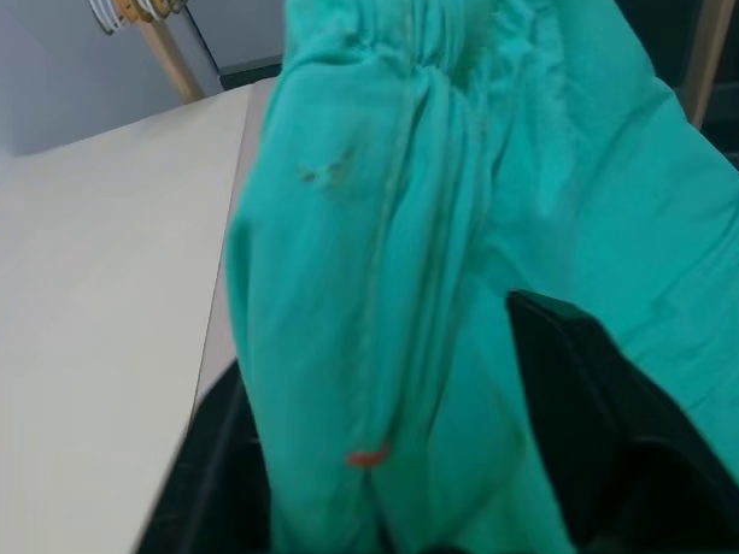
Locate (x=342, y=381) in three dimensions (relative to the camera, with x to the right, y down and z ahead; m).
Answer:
(-0.004, 0.014, 0.065)

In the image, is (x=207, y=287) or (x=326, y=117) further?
(x=207, y=287)

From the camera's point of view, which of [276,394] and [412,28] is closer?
[276,394]

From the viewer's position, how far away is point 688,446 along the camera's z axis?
6.3 cm

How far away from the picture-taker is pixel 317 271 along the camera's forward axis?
0.07 meters

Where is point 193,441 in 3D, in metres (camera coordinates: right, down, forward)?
(-0.023, 0.022, 0.062)

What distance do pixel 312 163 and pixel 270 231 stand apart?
0.01m

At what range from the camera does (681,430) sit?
0.06 meters

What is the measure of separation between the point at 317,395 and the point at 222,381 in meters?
0.02

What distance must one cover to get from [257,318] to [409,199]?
0.104 feet

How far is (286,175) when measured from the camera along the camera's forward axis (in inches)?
2.69

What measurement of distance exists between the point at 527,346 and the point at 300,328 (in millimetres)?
46

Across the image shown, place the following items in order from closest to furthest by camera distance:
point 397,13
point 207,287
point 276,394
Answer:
1. point 276,394
2. point 397,13
3. point 207,287

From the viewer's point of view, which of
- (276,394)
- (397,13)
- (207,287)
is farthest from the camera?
(207,287)

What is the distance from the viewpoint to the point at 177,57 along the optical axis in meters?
0.72

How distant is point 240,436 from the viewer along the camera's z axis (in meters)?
0.06

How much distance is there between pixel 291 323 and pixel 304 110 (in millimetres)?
33

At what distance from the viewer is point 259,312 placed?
2.54 inches

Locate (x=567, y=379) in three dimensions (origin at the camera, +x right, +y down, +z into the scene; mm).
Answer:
(31, 16, 75)

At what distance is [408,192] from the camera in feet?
0.26

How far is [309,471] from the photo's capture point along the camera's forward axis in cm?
6.4
